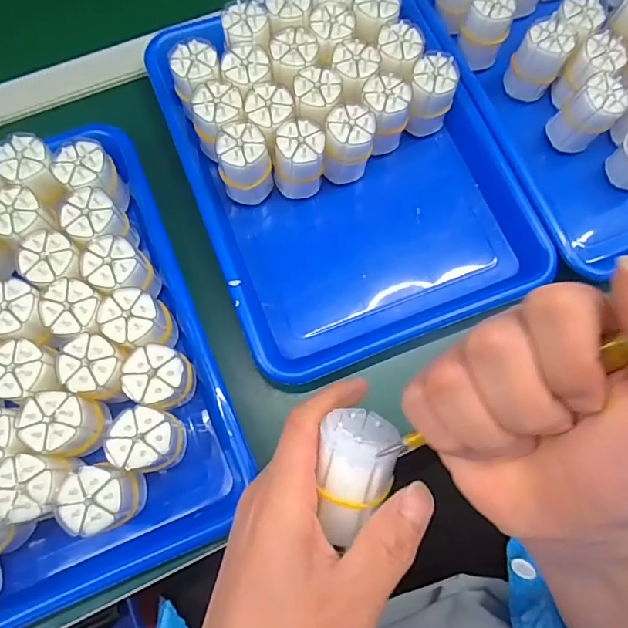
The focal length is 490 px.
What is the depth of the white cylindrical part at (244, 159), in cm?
38.3
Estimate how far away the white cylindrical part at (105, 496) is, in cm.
31.4
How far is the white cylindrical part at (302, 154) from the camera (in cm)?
38.8
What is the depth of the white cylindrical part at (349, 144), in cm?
39.1
